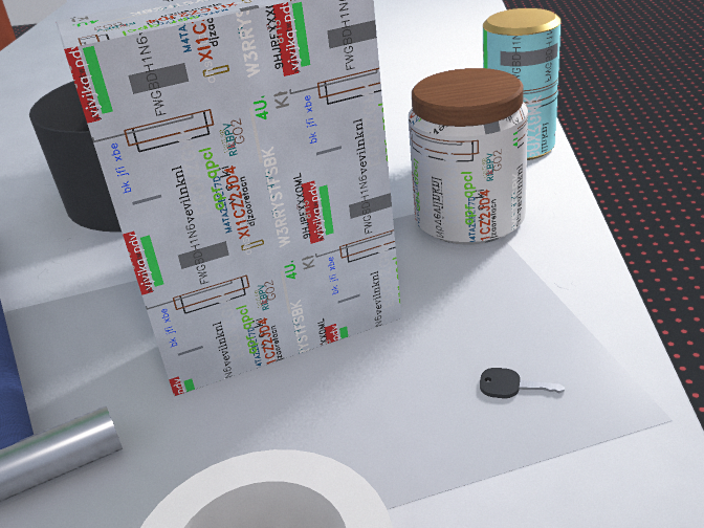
How much distance separates the camera from the jar @ (468, 154)? around 21.2 inches
Tell me the distance between the box @ (243, 173) and the can @ (532, 62). around 13.0 inches
How far is the can @ (532, 62) beyond point (328, 448) as seen from the camera? around 8.5 inches
In this picture, how far from the camera is point (199, 502)? around 13.4 inches
Quick one: depth of the box @ (243, 173)? around 16.5 inches
distance camera point (348, 360) around 19.1 inches
How far back from the lens is the hammer @ (2, 412)? around 17.4 inches
